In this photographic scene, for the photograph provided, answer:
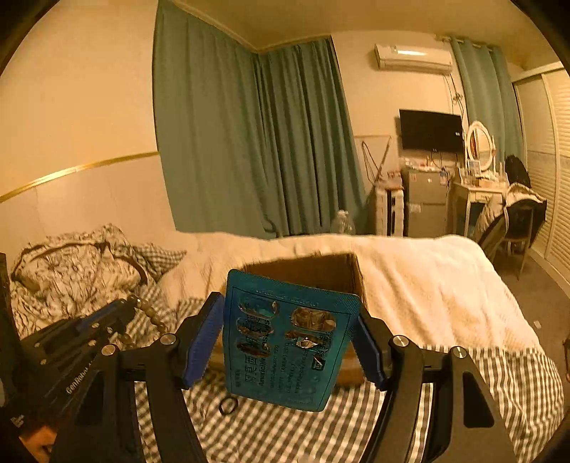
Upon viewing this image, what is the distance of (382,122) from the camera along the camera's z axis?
178.3 centimetres

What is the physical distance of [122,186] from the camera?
29.62 inches

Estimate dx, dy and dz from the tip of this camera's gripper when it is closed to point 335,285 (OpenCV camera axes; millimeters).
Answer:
(106, 62, 319)

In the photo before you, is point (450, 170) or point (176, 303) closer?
point (176, 303)

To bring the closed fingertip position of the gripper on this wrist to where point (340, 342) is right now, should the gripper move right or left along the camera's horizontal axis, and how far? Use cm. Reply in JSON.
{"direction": "right", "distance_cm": 2.6}

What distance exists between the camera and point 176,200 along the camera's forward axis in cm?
110.1

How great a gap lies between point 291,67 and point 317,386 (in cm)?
250.7

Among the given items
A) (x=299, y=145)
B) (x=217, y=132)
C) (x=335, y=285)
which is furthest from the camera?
(x=299, y=145)

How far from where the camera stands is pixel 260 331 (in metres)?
0.103

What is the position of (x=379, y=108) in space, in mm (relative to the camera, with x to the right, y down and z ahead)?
(938, -1288, 1738)

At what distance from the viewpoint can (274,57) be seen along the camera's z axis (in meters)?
1.769

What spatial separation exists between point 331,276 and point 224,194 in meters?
1.285

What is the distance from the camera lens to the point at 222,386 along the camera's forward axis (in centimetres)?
33.2

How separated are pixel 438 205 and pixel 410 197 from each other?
0.294 m

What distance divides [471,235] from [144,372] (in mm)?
2275

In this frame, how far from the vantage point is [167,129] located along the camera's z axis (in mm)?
981

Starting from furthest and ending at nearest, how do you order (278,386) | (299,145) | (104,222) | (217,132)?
(299,145), (217,132), (104,222), (278,386)

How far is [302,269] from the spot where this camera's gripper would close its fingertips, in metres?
0.324

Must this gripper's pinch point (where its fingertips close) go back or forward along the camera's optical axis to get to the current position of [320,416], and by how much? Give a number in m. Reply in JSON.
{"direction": "forward", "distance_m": 0.125}

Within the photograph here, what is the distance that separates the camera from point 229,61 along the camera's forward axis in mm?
1436

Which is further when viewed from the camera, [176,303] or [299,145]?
[299,145]

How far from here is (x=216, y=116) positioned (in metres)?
1.393

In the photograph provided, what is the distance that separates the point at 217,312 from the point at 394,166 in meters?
2.239

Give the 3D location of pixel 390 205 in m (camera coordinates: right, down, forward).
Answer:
(0.917, -0.292, 1.741)

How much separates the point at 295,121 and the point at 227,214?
1.207 meters

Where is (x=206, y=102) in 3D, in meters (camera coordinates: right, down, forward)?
(-0.551, -0.964, 1.260)

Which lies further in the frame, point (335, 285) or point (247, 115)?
point (247, 115)
